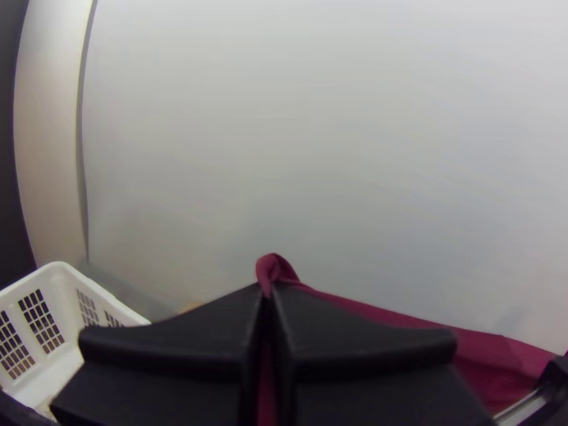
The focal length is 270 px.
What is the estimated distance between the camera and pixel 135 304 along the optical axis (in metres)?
0.621

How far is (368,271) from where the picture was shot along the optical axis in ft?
1.440

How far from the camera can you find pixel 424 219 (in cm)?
38.6

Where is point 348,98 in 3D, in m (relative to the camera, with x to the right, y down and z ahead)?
(0.093, -0.162, 0.355)

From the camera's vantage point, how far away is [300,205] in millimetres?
429

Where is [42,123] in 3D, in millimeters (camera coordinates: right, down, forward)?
(-716, -278, 542)

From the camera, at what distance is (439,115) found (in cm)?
32.8

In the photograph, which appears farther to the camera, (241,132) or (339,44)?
(241,132)

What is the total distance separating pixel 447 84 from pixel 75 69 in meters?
0.781

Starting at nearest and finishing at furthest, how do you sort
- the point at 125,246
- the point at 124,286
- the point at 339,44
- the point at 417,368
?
the point at 417,368 < the point at 339,44 < the point at 125,246 < the point at 124,286

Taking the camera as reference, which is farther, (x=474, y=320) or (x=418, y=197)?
(x=474, y=320)

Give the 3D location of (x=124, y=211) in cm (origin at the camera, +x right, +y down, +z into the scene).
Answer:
(-35.3, -0.4, 53.0)

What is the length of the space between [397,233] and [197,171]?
13.77 inches

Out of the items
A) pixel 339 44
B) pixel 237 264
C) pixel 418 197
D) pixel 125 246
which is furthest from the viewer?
pixel 125 246

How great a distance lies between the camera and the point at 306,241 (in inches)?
17.59

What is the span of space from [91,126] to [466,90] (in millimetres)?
738

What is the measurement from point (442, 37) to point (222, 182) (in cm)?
42.6

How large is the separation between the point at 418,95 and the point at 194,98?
35.1 cm

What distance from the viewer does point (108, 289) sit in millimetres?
645

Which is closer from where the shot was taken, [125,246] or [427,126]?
[427,126]

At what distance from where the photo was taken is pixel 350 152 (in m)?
0.382

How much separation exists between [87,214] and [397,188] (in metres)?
0.738

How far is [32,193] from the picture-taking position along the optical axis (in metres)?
0.654
